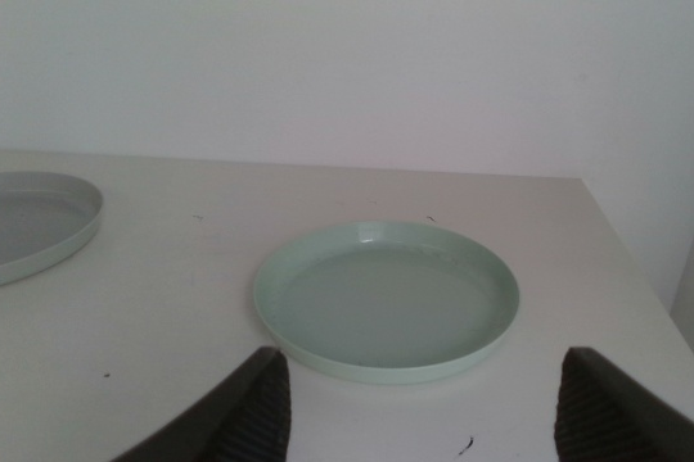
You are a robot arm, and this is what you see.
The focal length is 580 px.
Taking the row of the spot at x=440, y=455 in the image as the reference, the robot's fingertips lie above it.
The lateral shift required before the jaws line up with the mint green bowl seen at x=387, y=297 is 1.5 cm left.
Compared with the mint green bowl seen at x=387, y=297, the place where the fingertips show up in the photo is lower.
